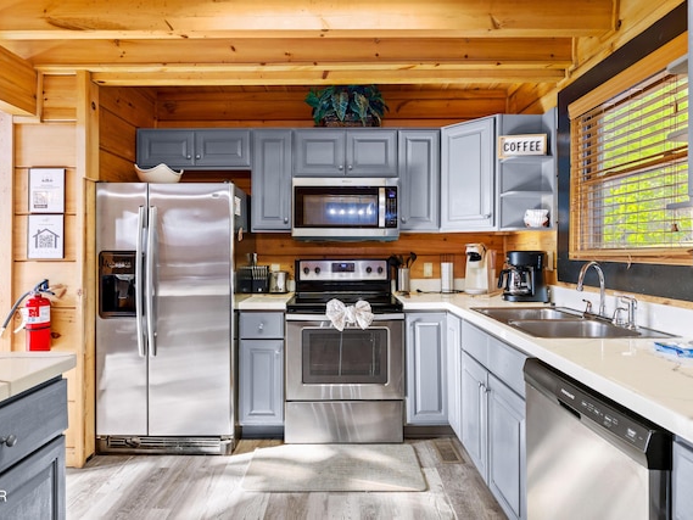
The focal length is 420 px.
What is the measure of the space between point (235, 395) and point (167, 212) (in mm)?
1236

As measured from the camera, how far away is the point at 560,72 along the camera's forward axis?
100 inches

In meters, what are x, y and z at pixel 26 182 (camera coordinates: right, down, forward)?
(-1.94, -0.47, 2.52)

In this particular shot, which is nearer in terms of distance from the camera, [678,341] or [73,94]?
[678,341]

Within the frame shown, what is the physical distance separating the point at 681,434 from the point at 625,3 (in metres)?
2.04

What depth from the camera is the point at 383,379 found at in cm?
269

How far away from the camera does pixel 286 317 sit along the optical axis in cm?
269

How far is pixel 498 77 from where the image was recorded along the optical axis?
2.63 meters

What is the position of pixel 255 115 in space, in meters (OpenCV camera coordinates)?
(-0.75, -1.19, 3.41)

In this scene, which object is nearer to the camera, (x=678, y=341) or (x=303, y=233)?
(x=678, y=341)

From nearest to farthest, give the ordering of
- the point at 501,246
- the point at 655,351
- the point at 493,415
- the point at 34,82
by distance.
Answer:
1. the point at 655,351
2. the point at 493,415
3. the point at 34,82
4. the point at 501,246

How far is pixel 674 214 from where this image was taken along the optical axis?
1692 mm

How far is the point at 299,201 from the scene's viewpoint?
292 cm

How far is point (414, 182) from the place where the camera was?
3041 mm

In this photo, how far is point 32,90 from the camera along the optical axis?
2.47 metres

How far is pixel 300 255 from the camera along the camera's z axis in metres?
3.35

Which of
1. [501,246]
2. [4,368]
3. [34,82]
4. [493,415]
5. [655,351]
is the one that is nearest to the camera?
[4,368]

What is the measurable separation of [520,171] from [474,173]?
0.29 m

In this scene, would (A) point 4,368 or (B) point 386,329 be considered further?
(B) point 386,329

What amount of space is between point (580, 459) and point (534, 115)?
2.26 metres

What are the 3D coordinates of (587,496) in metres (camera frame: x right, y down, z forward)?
(0.68, 0.67, 1.19)

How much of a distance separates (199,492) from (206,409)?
52cm

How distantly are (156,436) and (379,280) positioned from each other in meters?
1.80
